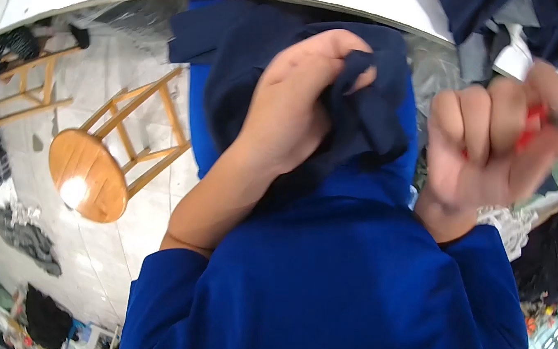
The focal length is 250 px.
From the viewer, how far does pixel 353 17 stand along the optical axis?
1.037 feet

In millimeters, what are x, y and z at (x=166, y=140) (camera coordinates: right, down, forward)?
(-554, -157, 1148)

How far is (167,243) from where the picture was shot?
29.6 cm

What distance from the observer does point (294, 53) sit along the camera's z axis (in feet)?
0.489

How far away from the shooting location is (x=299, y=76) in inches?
5.69

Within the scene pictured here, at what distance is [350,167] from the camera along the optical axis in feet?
1.040

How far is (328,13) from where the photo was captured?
0.313 meters

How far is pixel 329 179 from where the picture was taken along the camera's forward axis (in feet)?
1.014

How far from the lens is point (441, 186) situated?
0.503 ft

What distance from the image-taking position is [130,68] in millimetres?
916

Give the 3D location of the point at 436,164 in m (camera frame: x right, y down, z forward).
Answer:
(0.110, -0.005, 0.153)
